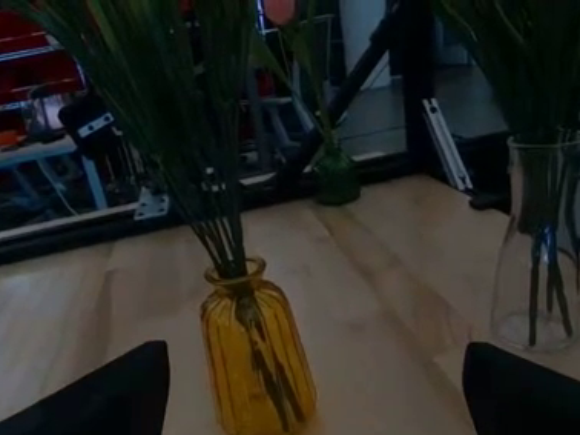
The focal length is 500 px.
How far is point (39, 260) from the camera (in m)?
0.704
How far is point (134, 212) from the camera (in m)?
0.779
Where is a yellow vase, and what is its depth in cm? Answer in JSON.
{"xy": [264, 392], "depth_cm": 30.6}
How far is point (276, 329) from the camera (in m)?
0.304
